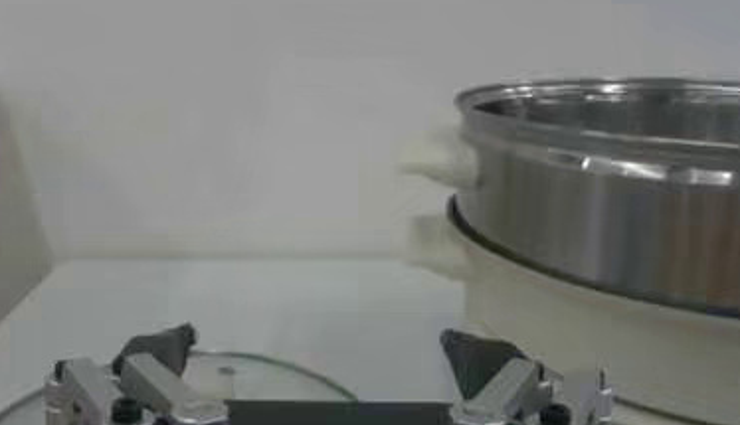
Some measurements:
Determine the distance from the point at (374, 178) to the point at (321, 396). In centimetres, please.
30.6 cm

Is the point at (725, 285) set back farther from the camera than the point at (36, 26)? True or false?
false

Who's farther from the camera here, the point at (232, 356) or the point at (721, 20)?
the point at (721, 20)

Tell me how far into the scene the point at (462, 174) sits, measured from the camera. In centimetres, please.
37.7 cm

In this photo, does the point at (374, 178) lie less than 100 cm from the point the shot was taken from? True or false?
true

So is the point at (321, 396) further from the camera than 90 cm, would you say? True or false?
false

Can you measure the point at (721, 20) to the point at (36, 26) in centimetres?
72.8 cm

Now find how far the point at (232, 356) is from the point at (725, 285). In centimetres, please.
38.1 cm

